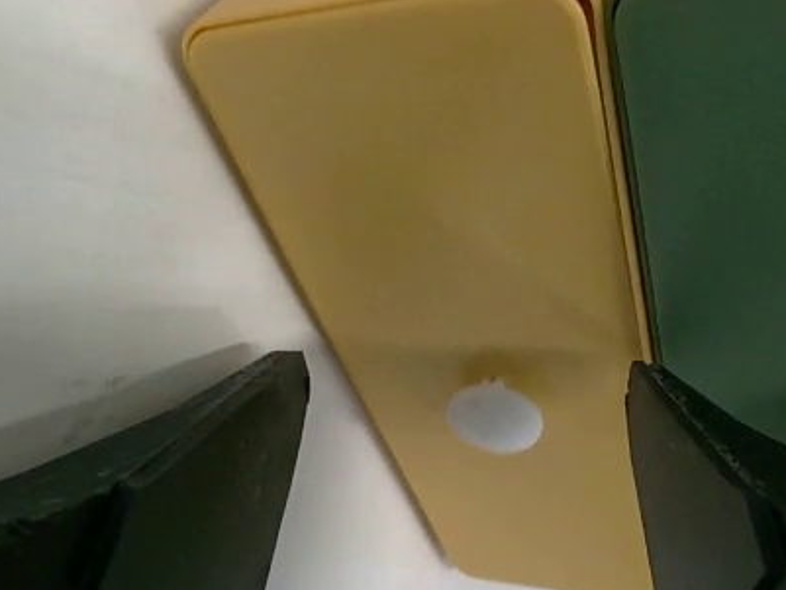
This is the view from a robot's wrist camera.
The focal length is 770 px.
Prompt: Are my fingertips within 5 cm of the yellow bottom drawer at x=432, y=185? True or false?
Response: True.

